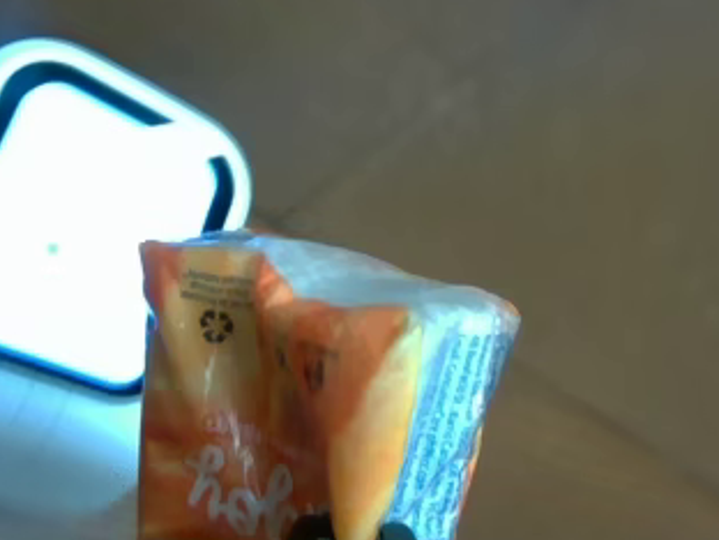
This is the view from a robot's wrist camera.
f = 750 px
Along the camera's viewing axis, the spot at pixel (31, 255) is 201 mm out.
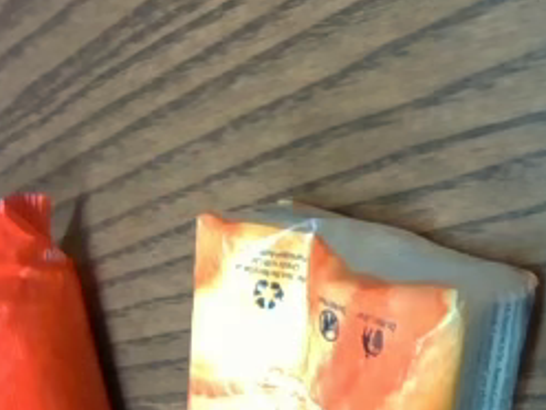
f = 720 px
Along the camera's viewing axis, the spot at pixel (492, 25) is 108 mm out.
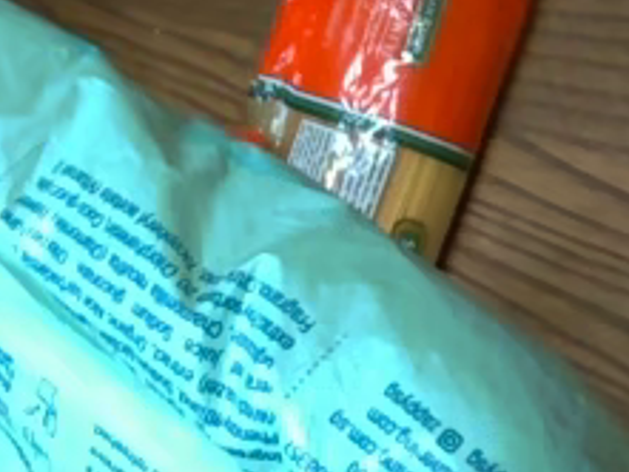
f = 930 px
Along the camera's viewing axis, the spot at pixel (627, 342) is 234 mm out.
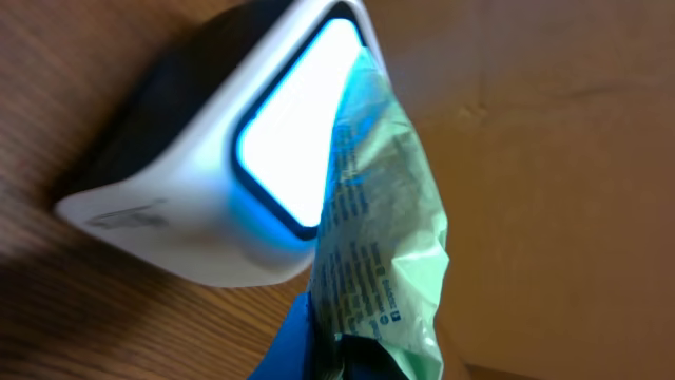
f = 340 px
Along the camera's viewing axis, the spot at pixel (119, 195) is 100 mm out.
